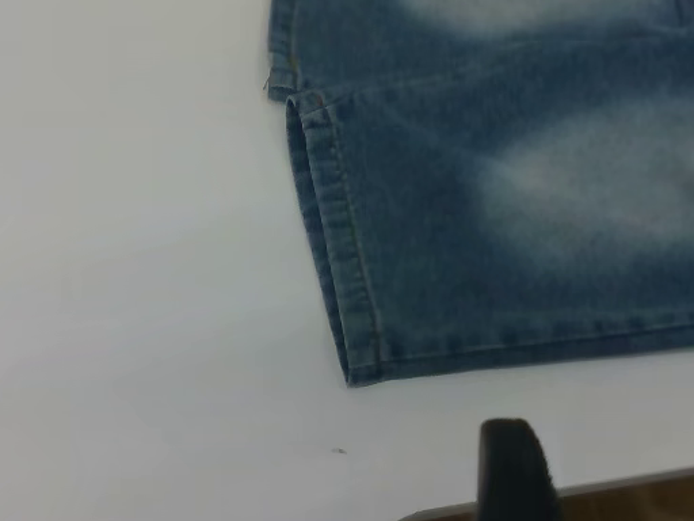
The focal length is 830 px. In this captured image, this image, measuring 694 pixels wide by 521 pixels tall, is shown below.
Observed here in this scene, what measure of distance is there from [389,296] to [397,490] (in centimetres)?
9.8

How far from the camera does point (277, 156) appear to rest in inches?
18.74

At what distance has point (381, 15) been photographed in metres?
0.49

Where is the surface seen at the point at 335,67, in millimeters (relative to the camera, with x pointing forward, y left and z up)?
(476, 6, 109)

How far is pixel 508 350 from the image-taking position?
418 millimetres

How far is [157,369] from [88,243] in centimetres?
7.9

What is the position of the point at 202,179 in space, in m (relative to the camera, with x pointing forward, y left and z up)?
(0.469, 0.080, 0.045)

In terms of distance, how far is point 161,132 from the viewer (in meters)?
0.48

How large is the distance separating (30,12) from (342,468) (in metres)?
0.32

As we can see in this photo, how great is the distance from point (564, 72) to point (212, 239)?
0.706 feet

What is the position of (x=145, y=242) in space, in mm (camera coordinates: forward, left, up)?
(459, 110, 10)

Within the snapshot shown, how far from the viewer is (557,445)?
407 millimetres

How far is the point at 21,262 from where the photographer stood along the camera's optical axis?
0.46 metres

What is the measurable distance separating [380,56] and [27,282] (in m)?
0.23

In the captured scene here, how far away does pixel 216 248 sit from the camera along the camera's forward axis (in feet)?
1.51

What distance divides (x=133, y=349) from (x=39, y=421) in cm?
5.7

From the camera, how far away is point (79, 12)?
500 mm

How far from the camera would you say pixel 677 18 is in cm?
47.5
